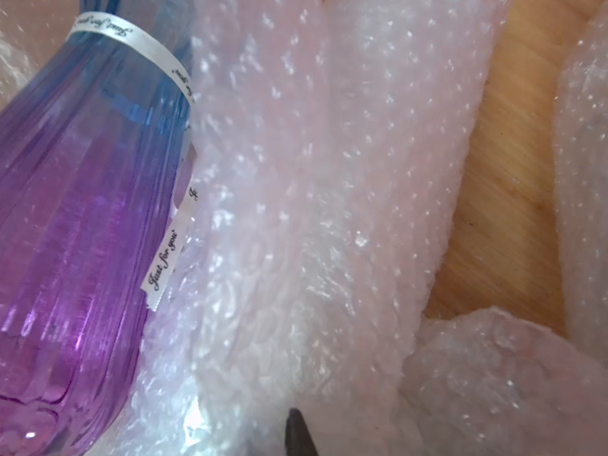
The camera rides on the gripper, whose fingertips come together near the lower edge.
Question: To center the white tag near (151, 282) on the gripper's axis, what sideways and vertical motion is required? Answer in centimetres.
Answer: left: 4.8 centimeters; up: 2.5 centimeters

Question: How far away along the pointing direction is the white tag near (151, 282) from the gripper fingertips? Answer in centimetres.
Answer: 3.9 centimeters

